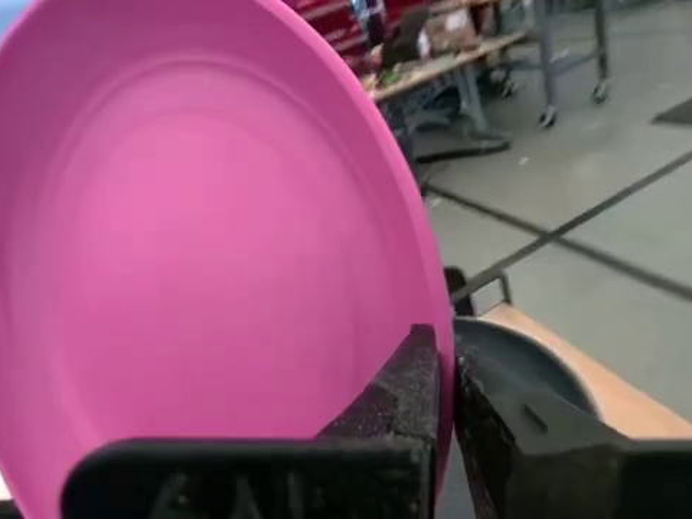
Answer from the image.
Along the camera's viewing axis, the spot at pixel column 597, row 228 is 193.8 cm out.
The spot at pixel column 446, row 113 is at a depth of 349.7 cm.
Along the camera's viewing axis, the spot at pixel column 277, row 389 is 14.2 cm out.
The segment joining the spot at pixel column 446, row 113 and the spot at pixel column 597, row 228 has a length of 186.8 cm.
